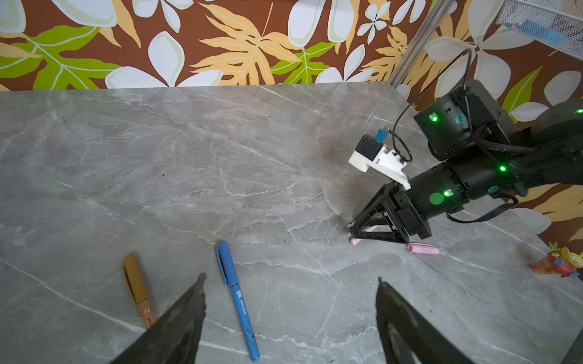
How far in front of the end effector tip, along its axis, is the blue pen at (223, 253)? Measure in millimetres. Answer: 151 millimetres.
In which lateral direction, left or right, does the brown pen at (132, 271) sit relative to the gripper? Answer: Left.
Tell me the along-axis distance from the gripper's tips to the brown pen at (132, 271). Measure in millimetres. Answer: 118 millimetres.
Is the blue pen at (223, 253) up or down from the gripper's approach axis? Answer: Down.
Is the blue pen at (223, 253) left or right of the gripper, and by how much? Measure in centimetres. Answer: Left by 9.0 centimetres.
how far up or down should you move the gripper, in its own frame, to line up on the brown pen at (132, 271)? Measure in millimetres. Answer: Down by 118 millimetres.
